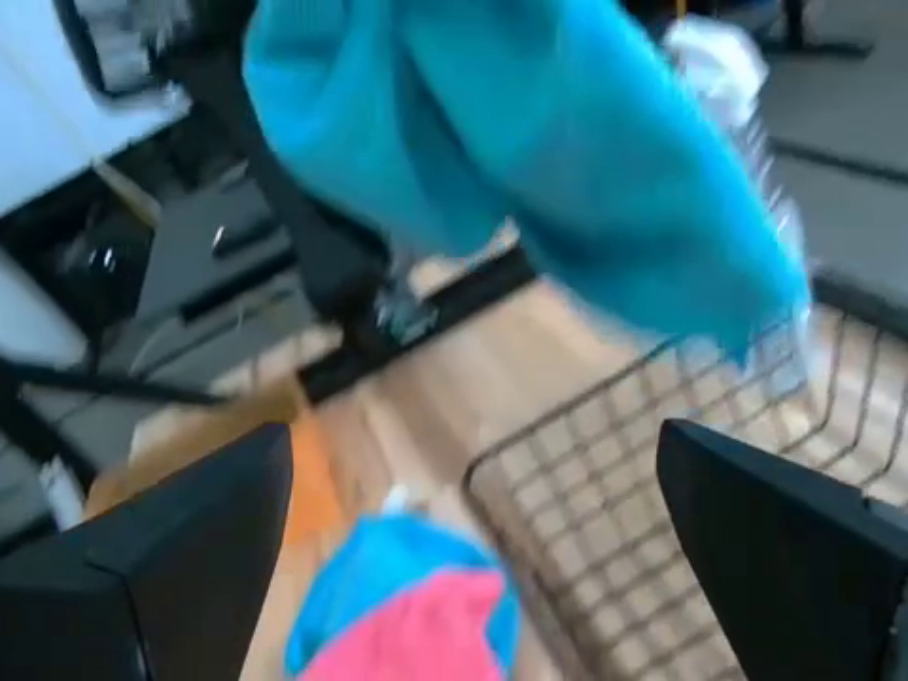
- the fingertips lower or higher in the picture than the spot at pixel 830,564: Higher
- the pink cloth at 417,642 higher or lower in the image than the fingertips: Lower
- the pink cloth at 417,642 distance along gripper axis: 20.3 centimeters
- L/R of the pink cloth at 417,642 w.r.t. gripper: Left
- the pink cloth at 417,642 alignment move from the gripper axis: 1.8 centimeters left / 26.1 centimeters down
